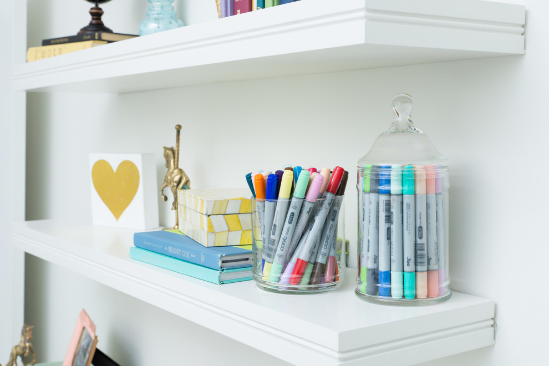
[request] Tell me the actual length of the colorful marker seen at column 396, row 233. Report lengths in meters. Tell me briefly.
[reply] Estimated 0.144m.
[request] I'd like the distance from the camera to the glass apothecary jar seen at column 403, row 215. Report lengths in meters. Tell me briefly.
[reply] 0.913m from the camera.
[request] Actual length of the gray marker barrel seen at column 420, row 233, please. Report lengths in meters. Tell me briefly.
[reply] 0.144m.
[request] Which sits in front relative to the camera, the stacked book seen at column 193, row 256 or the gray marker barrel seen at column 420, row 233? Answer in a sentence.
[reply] Pretty sure it's the gray marker barrel.
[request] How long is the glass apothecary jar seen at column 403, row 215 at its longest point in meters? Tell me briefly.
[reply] Best guess, 0.229m.
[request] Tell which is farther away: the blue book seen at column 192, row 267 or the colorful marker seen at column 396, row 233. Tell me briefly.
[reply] Looks like the blue book.
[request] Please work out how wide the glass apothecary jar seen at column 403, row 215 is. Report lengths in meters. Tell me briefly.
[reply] Somewhere near 0.096m.
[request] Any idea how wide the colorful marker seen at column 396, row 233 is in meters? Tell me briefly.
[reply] 0.011m
